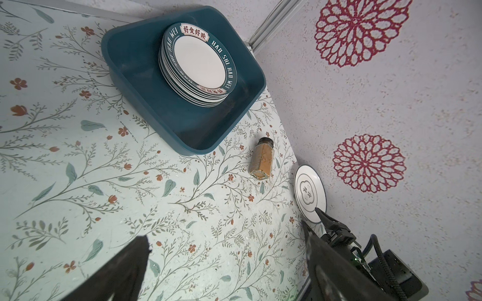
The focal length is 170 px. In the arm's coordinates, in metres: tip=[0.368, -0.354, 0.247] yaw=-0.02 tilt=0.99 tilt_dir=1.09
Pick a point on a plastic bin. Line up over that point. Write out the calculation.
Plastic bin: at (198, 130)
Spot straight below the gripper: (143, 231)
Gap right in the picture ≈ 0.084 m
Gap up in the picture ≈ 0.199 m
Picture right, in the arm's axes = (cos(yaw), sin(yaw)) = (cos(-0.02), sin(-0.02)) = (1.000, -0.020)
Picture up, in the arm's axes = (-sin(yaw), cos(yaw)) = (0.020, 1.000)
Move = gap right * picture right + gap up * picture up = 0.084 * (1.000, -0.020) + 0.199 * (0.020, 1.000) = (0.088, 0.197) m
Target = tip + move = (0.368, -0.354) + (0.088, 0.197) = (0.456, -0.157) m
Length of the move = sqrt(0.088^2 + 0.197^2) = 0.216 m
Lined up before moving (within 0.02 m)? 0.216 >= 0.02, so no
